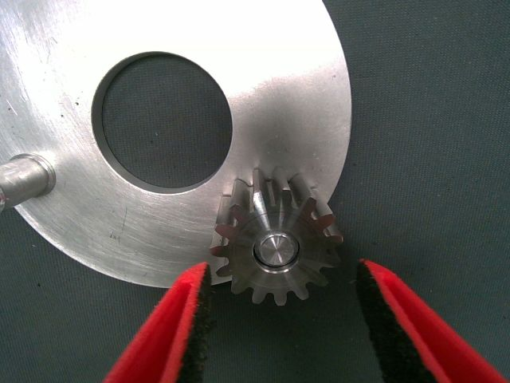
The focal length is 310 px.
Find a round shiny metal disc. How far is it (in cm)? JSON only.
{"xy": [272, 53], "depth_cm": 9.9}
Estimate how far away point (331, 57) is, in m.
0.10
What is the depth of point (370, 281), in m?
0.08
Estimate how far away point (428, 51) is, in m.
0.11
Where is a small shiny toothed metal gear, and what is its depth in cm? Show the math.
Location: (276, 234)
Edges: (216, 224), (334, 249)
Size in pixels = √((334 - 216)² + (249 - 224)²) = 121 px
True size ≈ 3.8 cm
Distance = focal length · true size / size in pixels = 310 · 3.8 / 121 = 9.7 cm
